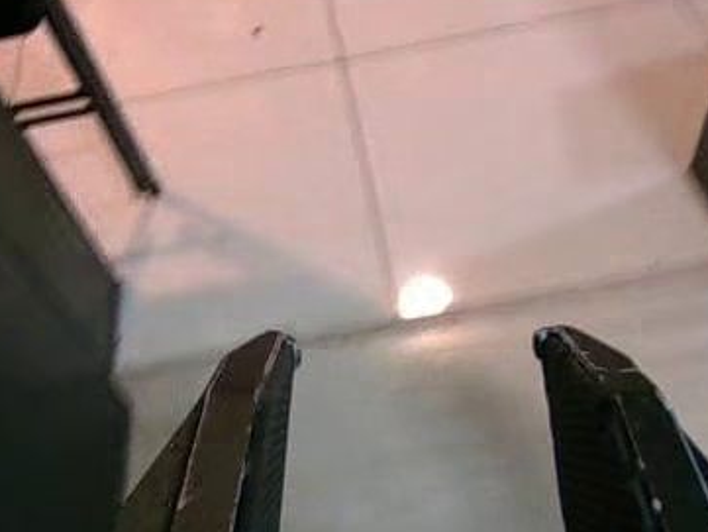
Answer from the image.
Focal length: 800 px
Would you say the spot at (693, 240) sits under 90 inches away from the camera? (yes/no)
yes
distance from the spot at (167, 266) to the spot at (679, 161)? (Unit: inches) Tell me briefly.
Approximately 26.8 inches.
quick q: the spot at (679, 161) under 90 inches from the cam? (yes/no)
yes
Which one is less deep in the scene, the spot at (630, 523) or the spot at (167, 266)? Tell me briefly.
The spot at (630, 523).
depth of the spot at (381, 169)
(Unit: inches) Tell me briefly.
Depth: 43.5 inches.
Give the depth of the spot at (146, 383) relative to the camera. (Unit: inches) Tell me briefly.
It's 37.5 inches away.
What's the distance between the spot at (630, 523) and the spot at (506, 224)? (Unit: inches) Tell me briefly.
The distance is about 37.9 inches.
